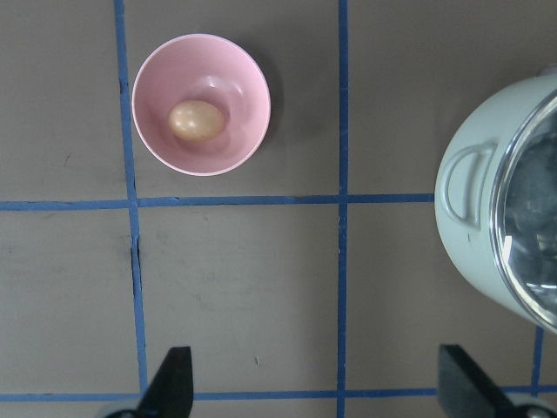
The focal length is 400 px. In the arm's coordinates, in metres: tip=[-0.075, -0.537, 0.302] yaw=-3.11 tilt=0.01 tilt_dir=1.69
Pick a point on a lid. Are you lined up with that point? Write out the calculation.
Lid: pixel (525, 191)
Going straight down, the gripper lands at: (291, 228)
Offset right in the image ~ 0.243 m
Offset up in the image ~ 0.044 m
Image right, in the arm's axes = (cos(yaw), sin(yaw)) = (cos(-3.11), sin(-3.11)) = (-1.000, -0.032)
Image up, in the arm's axes = (-sin(yaw), cos(yaw)) = (0.032, -1.000)
Move = offset right * image right + offset up * image up = 0.243 * (-1.000, -0.032) + 0.044 * (0.032, -1.000) = (-0.242, -0.052) m
New position = tip + move = (-0.075, -0.537) + (-0.242, -0.052) = (-0.317, -0.589) m
Distance to move = sqrt((-0.242)**2 + (-0.052)**2) = 0.248 m
Lined up (within 0.02 m)? 0.248 >= 0.02, so no
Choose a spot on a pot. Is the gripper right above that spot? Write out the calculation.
Pot: pixel (496, 186)
Going straight down, the gripper lands at: (291, 228)
Offset right in the image ~ 0.163 m
Offset up in the image ~ 0.055 m
Image right, in the arm's axes = (cos(yaw), sin(yaw)) = (cos(-3.11), sin(-3.11)) = (-1.000, -0.032)
Image up, in the arm's axes = (-sin(yaw), cos(yaw)) = (0.032, -1.000)
Move = offset right * image right + offset up * image up = 0.163 * (-1.000, -0.032) + 0.055 * (0.032, -1.000) = (-0.161, -0.060) m
New position = tip + move = (-0.075, -0.537) + (-0.161, -0.060) = (-0.236, -0.597) m
Distance to move = sqrt((-0.161)**2 + (-0.060)**2) = 0.172 m
Lined up (within 0.02 m)? 0.172 >= 0.02, so no
